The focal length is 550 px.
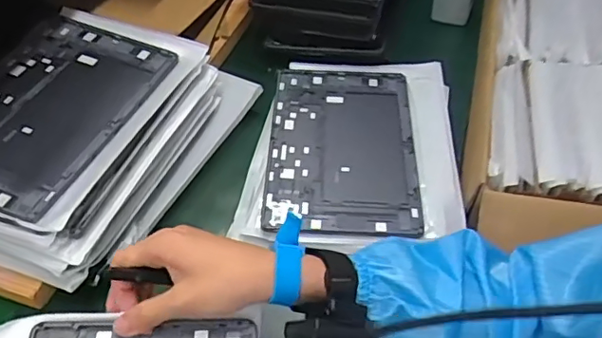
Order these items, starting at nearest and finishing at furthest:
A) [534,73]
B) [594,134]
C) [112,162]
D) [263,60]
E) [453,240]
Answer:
[453,240], [112,162], [594,134], [534,73], [263,60]

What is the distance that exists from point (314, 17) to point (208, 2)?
15.8cm

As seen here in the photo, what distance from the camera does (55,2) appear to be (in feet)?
2.461

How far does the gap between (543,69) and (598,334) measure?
40.1 centimetres

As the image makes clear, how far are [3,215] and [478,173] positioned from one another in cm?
50.5

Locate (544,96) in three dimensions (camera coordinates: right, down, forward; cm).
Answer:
(29.1, -8.7, 65.5)

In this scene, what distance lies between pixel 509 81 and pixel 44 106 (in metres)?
0.537

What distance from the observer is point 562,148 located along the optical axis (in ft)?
1.959

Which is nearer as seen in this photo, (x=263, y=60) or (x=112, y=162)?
(x=112, y=162)

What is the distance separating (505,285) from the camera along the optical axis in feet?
1.459

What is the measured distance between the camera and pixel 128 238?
1.796 ft

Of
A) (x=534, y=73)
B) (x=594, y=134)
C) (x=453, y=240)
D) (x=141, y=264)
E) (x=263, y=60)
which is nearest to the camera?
(x=141, y=264)

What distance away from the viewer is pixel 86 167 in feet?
1.731

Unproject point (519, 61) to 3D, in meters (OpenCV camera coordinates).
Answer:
(0.275, -0.135, 0.688)

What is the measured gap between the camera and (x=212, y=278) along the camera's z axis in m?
0.394

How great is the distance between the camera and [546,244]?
43.2 cm

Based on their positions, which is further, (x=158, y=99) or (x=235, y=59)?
(x=235, y=59)

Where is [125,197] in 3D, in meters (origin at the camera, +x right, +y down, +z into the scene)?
(-0.175, 0.029, 0.547)

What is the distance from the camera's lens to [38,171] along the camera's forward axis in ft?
1.674

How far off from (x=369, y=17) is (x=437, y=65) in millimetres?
112

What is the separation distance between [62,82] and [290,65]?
0.287 m

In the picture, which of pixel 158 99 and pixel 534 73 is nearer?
pixel 158 99

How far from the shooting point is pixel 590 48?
2.278 ft
